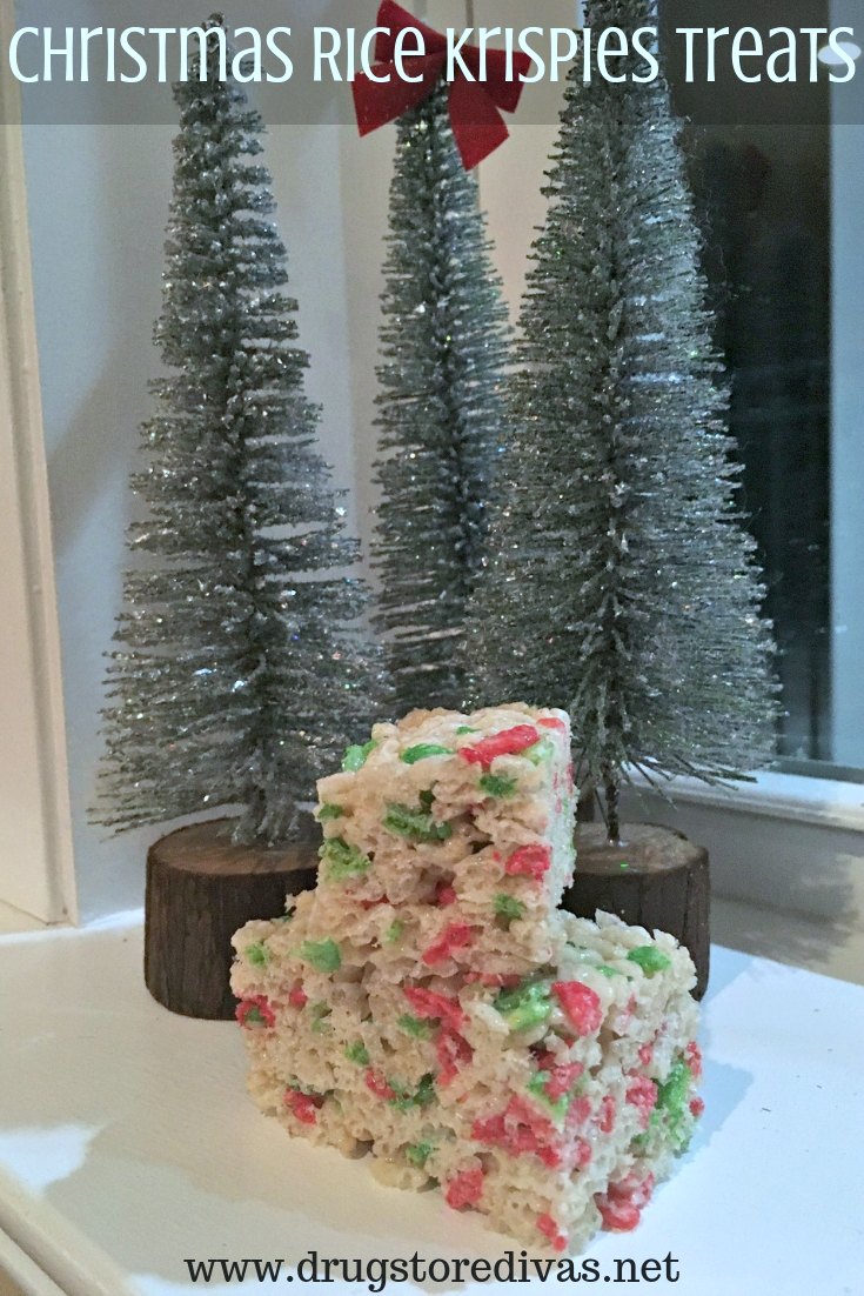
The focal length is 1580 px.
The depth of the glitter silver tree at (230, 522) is 32.6 cm.
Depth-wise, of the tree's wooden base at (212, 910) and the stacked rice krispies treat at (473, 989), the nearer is the stacked rice krispies treat.
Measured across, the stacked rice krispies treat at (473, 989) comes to 7.0 cm.
